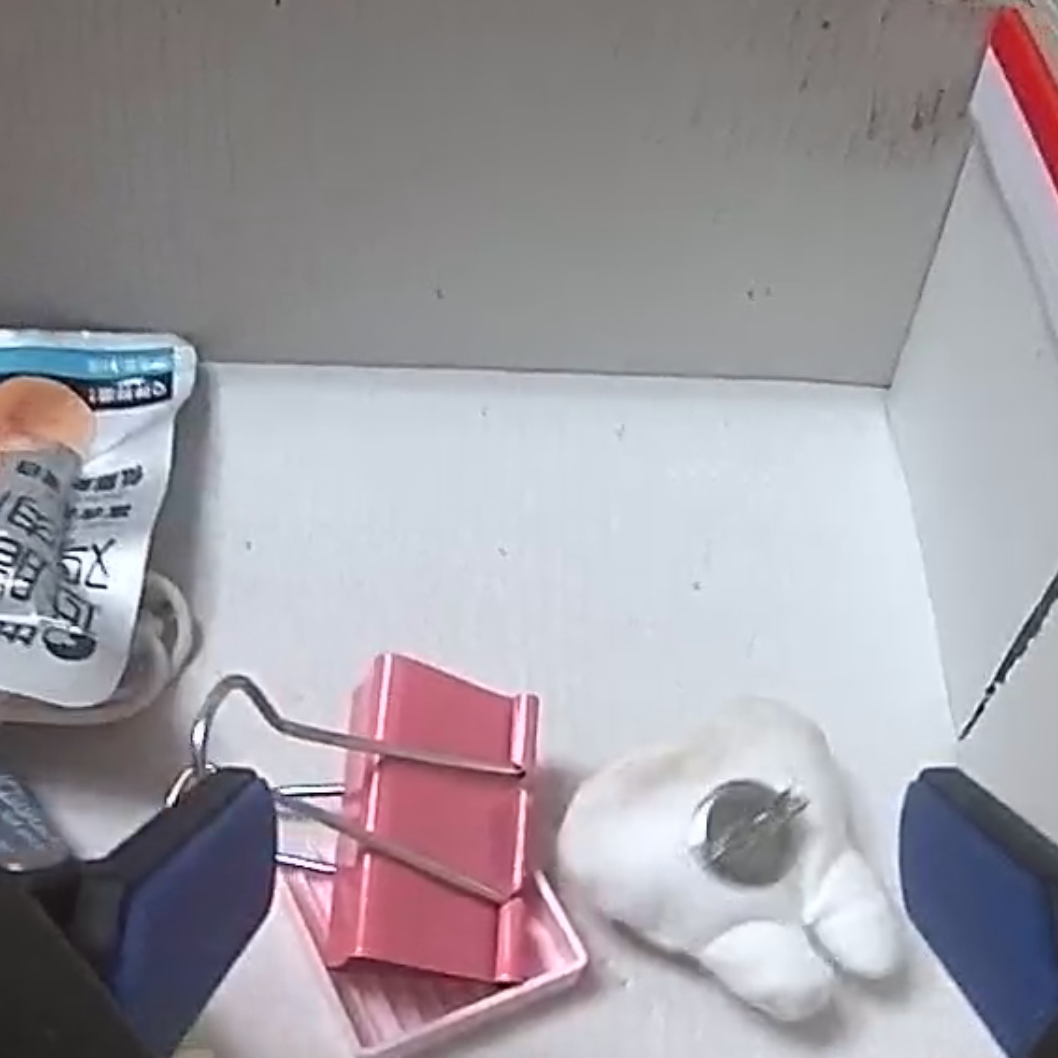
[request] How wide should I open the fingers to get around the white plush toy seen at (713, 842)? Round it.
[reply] Around 4 cm, I'd say.
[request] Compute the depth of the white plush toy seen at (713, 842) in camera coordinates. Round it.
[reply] About 23 cm from the camera.
